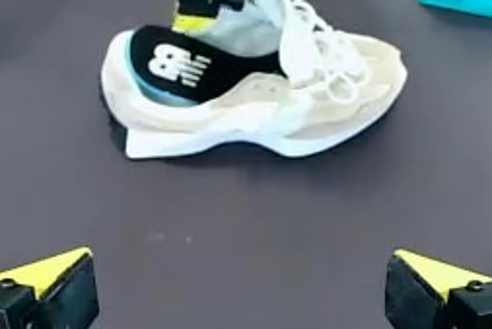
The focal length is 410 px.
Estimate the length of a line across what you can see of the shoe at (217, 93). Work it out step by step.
Physical size ≈ 24.1 cm
Endpoints: (124, 127), (369, 38)
Apparent size = sqrt((369 - 124)^2 + (127 - 38)^2) = 261 px
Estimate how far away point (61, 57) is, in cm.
41.8
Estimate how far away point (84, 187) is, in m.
0.363
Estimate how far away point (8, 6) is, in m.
0.441
